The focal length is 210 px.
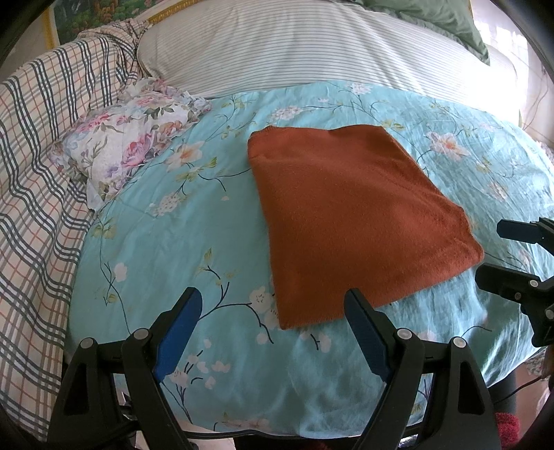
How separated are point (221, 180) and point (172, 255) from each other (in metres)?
0.142

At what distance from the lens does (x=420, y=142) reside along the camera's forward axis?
0.322m

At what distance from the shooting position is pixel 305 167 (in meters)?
0.251

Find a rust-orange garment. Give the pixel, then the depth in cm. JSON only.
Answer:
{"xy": [350, 215], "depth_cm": 19.8}

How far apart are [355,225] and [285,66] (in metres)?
0.537

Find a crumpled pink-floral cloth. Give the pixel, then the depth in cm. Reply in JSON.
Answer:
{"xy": [131, 138], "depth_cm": 37.9}

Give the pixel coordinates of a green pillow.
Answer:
(432,17)

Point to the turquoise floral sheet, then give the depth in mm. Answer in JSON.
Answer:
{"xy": [166, 262], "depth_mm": 239}

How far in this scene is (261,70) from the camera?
1.578 ft

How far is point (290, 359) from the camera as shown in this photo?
15.5 cm

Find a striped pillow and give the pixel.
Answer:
(294,45)

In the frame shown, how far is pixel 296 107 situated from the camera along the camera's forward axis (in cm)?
42.7

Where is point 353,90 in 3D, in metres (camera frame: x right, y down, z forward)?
(0.211, -0.373, 0.441)

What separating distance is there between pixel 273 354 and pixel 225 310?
0.206 feet

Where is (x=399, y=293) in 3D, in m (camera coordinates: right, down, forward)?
(0.110, 0.053, 0.158)

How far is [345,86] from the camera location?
17.77 inches

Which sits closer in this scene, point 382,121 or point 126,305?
point 126,305

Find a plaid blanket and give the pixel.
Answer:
(37, 166)

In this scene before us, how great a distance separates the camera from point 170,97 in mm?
479

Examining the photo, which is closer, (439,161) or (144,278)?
(144,278)

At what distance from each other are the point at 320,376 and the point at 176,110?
619 millimetres

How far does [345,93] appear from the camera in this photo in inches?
17.19

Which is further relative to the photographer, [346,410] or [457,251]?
[457,251]
